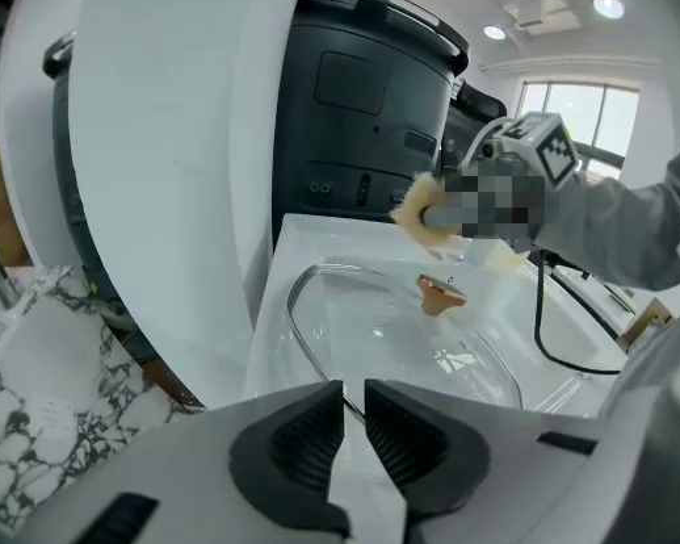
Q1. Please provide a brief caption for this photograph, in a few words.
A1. Gripper above a white basin with a hose

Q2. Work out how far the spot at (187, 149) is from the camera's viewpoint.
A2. 143 millimeters

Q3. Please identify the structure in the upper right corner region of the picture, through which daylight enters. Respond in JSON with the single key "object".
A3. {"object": "window"}

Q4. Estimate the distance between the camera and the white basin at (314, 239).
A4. 354 millimeters

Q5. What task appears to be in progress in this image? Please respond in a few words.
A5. Cleaning a white basin

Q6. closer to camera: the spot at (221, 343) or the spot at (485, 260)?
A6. the spot at (221, 343)

